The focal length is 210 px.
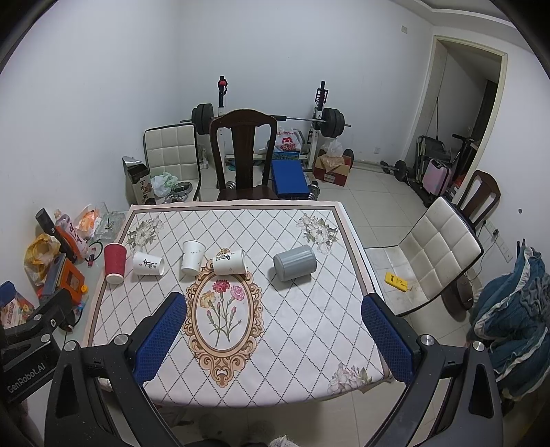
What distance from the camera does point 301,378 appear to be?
0.413m

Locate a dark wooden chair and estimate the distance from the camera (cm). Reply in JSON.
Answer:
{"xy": [243, 154], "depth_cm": 129.9}

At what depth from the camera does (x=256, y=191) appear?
145.5 cm

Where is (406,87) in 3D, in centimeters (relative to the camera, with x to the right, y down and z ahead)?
(173.9, -190.2, 184.7)

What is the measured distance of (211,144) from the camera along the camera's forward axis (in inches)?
47.50

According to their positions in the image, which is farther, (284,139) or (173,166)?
(284,139)

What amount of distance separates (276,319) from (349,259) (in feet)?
1.047

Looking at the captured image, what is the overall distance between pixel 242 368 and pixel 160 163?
1.463m

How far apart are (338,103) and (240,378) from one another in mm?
2626

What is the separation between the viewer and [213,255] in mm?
647

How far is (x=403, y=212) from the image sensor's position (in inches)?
83.39

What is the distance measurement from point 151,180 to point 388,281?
5.125ft

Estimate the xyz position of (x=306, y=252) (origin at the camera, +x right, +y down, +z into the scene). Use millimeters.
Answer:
(91, 54, 577)

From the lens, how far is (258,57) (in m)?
1.589

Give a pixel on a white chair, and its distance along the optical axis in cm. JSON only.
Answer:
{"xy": [437, 254], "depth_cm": 85.2}

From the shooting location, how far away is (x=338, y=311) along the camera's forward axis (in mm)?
543

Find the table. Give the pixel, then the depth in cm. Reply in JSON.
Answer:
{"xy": [309, 330], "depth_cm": 50.3}

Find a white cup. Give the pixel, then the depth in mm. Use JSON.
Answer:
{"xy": [193, 257], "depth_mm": 568}

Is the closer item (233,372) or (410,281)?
(233,372)

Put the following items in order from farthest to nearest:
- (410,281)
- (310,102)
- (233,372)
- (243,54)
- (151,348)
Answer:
(310,102), (243,54), (410,281), (233,372), (151,348)

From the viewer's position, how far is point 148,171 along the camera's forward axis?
1077 mm

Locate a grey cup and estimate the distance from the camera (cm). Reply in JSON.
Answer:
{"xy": [295, 263], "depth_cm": 56.1}

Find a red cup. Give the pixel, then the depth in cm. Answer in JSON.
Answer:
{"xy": [114, 262], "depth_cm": 51.4}
